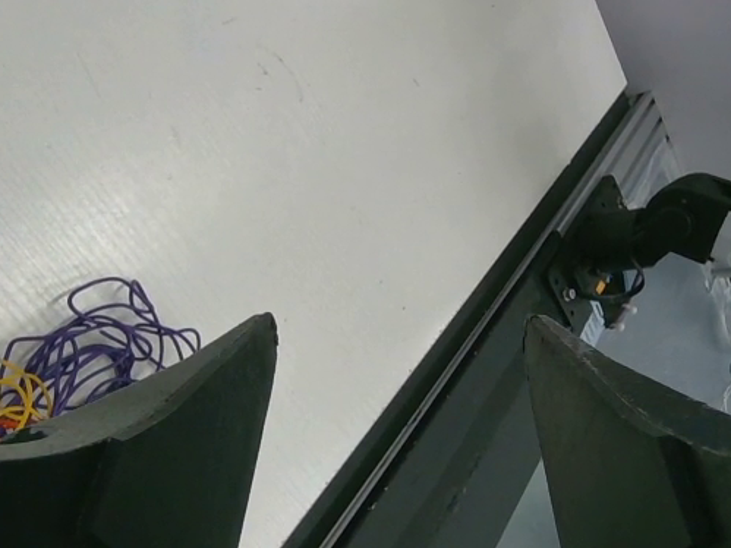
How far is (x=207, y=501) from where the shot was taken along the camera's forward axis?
0.331 feet

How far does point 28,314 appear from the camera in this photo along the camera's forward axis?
277 millimetres

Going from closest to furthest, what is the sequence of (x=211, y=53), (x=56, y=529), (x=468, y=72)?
(x=56, y=529) < (x=211, y=53) < (x=468, y=72)

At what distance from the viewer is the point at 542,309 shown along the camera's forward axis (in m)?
0.543

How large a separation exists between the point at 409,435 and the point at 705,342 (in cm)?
59.9

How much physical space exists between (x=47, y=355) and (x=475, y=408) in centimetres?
31.4

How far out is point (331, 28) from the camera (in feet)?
1.342

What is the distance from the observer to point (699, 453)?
0.198ft

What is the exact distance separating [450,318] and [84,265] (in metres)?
0.272

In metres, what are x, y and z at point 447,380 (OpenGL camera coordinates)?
(0.067, -0.085, -0.461)

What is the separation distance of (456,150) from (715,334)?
0.605 m

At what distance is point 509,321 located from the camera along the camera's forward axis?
0.509 m

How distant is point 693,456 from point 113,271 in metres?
0.292

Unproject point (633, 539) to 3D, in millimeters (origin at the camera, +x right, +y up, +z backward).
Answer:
(37, -37, -78)

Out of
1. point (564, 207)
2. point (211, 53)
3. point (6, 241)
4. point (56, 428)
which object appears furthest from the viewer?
point (564, 207)

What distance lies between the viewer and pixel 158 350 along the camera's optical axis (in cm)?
31.1

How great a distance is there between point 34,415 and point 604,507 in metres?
0.250

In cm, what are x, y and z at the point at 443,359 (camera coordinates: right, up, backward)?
(6.3, -6.8, -45.8)

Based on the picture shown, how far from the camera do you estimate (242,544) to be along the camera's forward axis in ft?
1.095

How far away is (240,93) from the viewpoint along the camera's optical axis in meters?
0.357

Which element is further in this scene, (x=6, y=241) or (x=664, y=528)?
(x=6, y=241)

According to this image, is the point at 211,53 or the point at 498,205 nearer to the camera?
the point at 211,53

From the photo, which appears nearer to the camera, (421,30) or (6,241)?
(6,241)
